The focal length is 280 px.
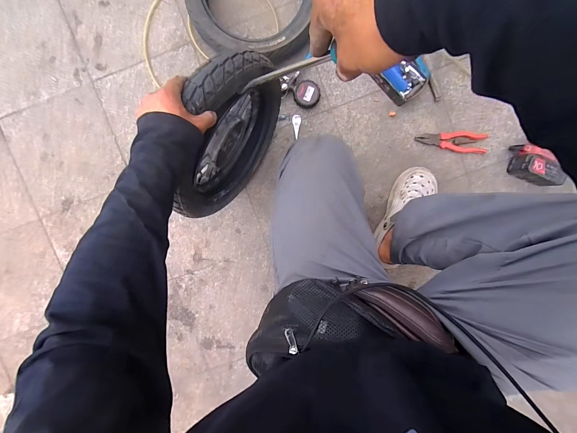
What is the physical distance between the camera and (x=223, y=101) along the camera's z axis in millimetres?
470

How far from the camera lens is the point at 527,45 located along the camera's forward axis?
125 millimetres

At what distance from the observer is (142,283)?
33.4 centimetres

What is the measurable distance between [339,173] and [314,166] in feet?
0.15

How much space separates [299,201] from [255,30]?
566mm

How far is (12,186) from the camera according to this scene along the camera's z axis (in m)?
0.82

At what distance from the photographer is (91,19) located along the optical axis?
2.528 feet

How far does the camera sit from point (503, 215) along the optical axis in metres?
0.50

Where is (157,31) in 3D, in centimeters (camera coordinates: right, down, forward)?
(-36.1, -50.9, 76.6)

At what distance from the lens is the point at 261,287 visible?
0.83 m

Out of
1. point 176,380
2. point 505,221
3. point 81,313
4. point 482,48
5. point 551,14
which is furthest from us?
point 176,380

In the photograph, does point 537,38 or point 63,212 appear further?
point 63,212

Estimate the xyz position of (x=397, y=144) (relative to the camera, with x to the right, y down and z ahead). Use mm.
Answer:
(306, -203, 781)

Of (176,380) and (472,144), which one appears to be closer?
(472,144)

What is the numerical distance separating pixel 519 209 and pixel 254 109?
57.6 cm

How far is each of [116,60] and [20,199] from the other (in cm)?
49.8

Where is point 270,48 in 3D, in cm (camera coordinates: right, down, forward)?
(-4.3, -41.3, 68.3)

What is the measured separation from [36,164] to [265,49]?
73.3cm

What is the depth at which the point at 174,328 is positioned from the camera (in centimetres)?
84.1

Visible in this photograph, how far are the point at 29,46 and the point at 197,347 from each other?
0.99 meters

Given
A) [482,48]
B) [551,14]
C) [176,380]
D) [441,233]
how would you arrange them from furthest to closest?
1. [176,380]
2. [441,233]
3. [482,48]
4. [551,14]

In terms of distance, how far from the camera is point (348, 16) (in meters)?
0.17
